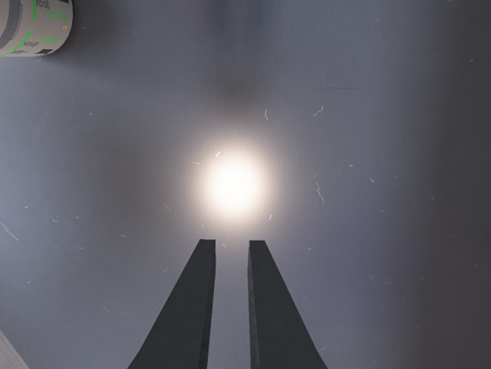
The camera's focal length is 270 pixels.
Question: Which direction and how far sideways to align the fingertips with the surface at 127,157, in m?
Answer: Left: 0.097 meters

Question: How far should I advance the hand so its fingertips are level with the surface at 3,202, in m?
Answer: 0.147 meters

Question: gripper-frame offset to the surface at 305,1, in m?
Answer: Right: 0.054 meters, up: 0.107 meters, forward: 0.150 meters

Question: Question for the scene: gripper goes 0.09 meters ahead in its facing direction — is the surface at 127,157 still beyond it?
Answer: Yes

Question: what's the side-to-side gap from the fingers to the surface at 3,202
(Unit: m)
Answer: Left: 0.224 meters

